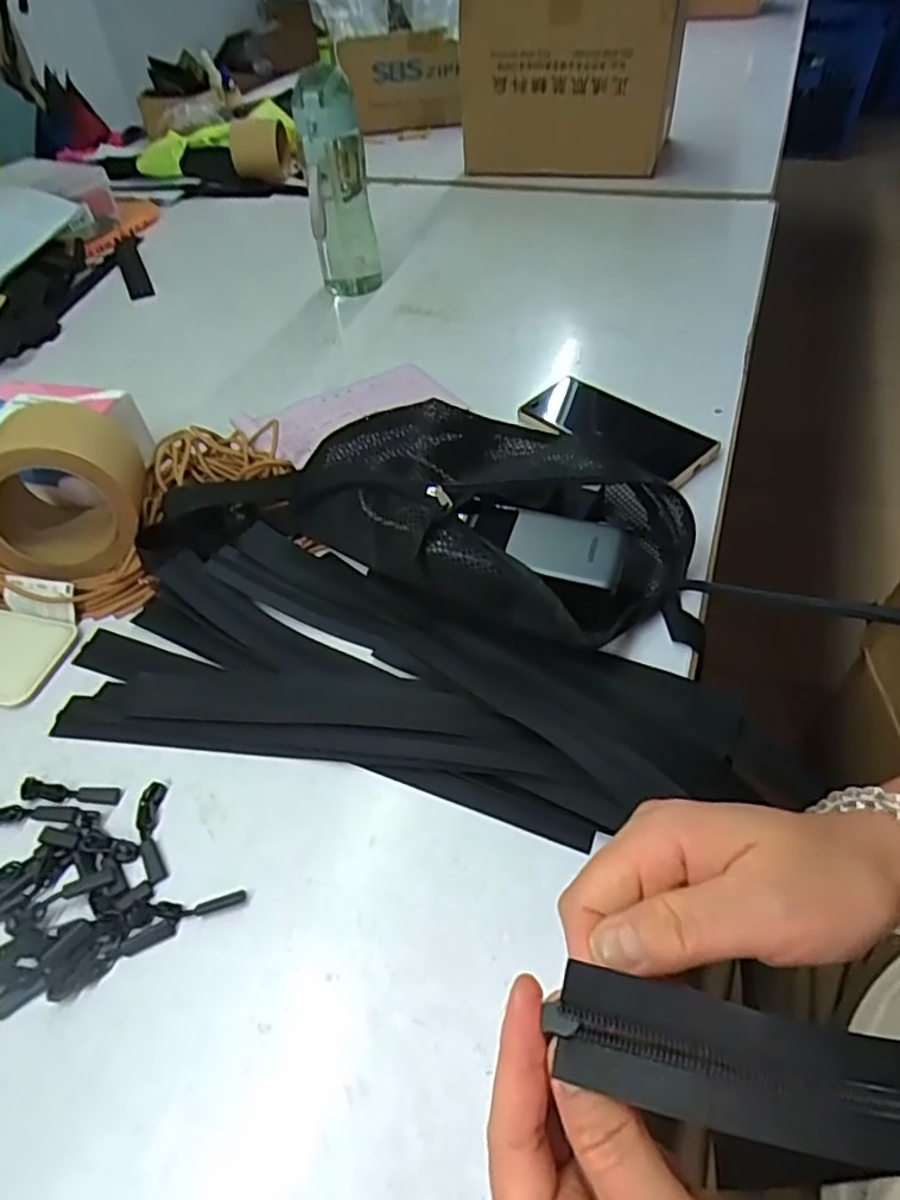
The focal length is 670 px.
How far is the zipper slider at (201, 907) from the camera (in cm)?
34.1
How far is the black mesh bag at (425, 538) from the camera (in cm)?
49.4
